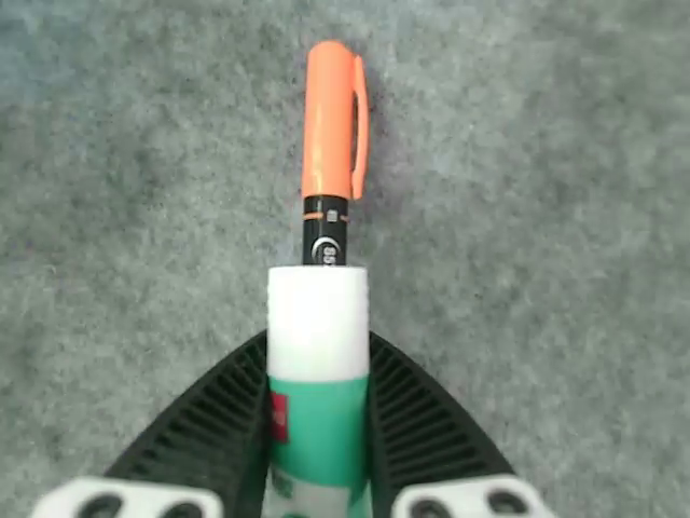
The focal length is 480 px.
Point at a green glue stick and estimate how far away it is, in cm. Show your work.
Pixel: (317, 302)
Edges: (271, 391), (366, 391)
Span in pixels = 366 − 271 = 95 px
Real span ≈ 2.1 cm
Depth = focal length × real span / span in pixels = 480 × 2.1 / 95 = 10.6 cm
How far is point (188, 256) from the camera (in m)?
0.140
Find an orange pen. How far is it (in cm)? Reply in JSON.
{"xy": [331, 182], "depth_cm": 11.4}
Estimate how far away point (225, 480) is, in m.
0.080
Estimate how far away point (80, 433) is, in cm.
14.5
